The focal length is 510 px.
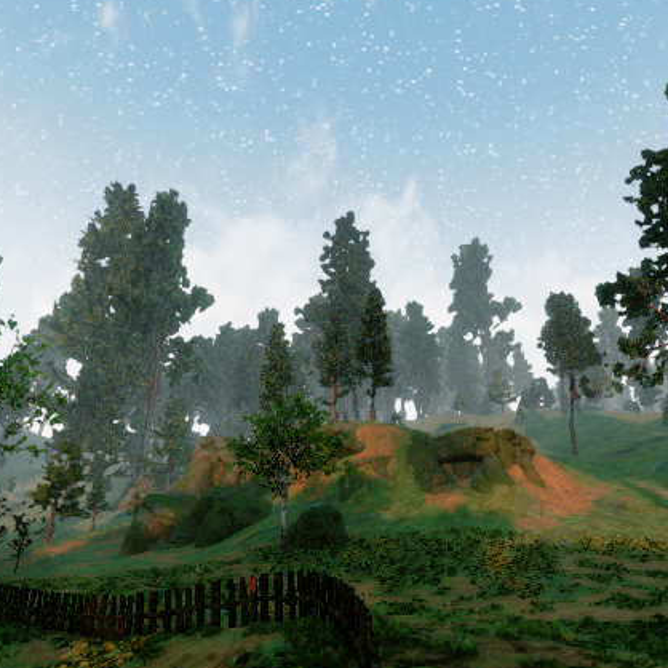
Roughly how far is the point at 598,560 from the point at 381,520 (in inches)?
674

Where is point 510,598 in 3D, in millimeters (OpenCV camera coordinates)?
(8282, 12289, 23420)

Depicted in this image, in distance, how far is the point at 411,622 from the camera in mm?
12054

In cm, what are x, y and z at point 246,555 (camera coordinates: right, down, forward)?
(-564, 1484, 3520)

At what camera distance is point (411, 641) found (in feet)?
33.4

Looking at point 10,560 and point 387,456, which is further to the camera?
point 10,560

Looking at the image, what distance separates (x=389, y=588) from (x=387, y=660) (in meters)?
18.2

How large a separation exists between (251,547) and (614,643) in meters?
29.0

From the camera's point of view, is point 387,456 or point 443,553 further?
point 387,456

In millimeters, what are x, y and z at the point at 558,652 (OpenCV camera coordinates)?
(4240, 5981, 9408)

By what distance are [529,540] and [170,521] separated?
104 feet

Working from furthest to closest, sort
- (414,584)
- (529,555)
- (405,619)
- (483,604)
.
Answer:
(529,555) > (414,584) > (483,604) > (405,619)

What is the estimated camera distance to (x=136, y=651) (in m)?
15.4

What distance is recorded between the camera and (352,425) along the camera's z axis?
5545 cm

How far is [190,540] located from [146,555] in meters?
3.70

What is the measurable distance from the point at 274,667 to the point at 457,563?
74.3 ft

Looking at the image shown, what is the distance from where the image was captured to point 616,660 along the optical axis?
8487 mm

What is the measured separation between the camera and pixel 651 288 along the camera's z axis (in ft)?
128

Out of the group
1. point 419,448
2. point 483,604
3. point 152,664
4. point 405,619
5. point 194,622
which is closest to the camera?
point 405,619

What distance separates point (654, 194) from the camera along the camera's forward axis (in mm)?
40110

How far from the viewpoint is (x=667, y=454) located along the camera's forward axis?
60.4 meters

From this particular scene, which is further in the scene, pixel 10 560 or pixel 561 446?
pixel 561 446

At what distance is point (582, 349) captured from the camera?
7230 cm
